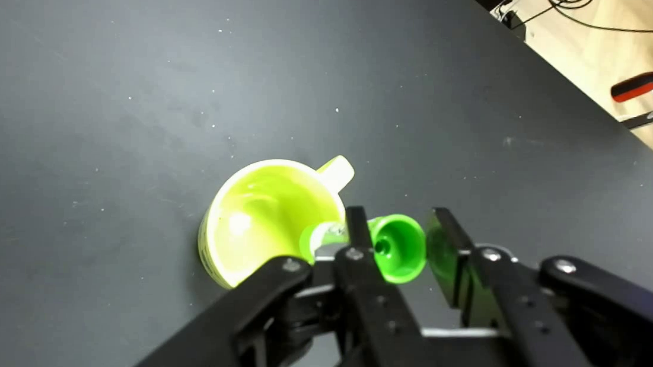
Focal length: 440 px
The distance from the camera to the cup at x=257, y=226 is 33 cm.
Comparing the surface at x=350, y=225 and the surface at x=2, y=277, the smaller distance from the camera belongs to the surface at x=350, y=225.
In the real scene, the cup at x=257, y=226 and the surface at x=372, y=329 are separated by 25 cm, point to point.
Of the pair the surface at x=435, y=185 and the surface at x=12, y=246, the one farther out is the surface at x=435, y=185.
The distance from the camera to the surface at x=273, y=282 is 11 cm.
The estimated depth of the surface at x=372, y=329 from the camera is 9 cm.
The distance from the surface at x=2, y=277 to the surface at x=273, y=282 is 27 cm.
